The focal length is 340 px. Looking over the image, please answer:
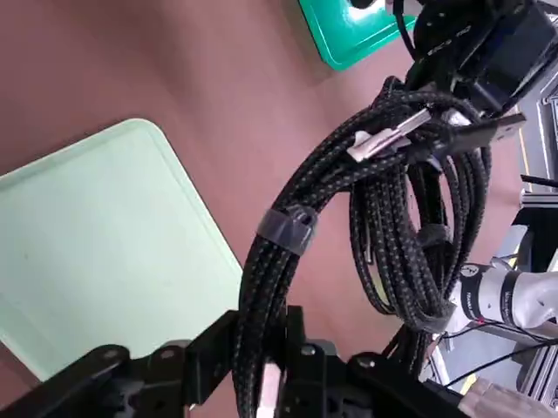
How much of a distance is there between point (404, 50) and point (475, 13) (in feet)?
1.883

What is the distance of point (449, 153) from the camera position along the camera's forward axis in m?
0.147

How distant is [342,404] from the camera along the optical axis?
99 millimetres

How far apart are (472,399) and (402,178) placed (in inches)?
66.96

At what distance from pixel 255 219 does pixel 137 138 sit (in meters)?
0.211

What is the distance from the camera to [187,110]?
472 millimetres

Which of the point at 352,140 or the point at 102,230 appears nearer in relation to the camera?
the point at 352,140

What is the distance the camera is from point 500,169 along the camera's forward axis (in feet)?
3.623

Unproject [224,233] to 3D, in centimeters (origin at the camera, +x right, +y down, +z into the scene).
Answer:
(-8.5, 3.0, 51.3)

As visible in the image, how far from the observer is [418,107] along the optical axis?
0.153 meters

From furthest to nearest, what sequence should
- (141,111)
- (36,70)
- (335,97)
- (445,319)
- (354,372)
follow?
(335,97) > (141,111) > (36,70) > (445,319) > (354,372)

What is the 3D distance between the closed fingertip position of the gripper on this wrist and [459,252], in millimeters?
107

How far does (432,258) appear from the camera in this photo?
6.94 inches

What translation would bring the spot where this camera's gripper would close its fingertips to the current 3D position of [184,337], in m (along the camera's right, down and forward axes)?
(-0.128, 0.126, 0.323)

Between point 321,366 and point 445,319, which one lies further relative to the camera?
point 445,319

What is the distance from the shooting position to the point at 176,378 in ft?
0.298

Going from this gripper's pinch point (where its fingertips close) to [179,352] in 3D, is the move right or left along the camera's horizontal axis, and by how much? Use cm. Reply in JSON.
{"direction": "left", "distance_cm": 2.4}

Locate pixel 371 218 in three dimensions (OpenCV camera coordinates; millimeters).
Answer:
(41, 2, 150)

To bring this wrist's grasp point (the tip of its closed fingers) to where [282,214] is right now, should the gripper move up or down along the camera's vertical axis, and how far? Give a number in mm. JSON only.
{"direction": "up", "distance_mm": 50}

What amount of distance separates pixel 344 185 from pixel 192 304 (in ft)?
1.305

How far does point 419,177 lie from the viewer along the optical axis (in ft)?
0.578

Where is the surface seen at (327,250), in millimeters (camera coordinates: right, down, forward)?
(89, 69, 643)

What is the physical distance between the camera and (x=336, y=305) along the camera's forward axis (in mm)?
663

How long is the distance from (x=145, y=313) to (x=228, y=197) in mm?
199

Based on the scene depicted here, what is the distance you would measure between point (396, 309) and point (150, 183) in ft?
1.231

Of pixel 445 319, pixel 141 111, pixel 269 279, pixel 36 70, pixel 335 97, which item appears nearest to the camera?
pixel 269 279

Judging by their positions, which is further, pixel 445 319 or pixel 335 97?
pixel 335 97
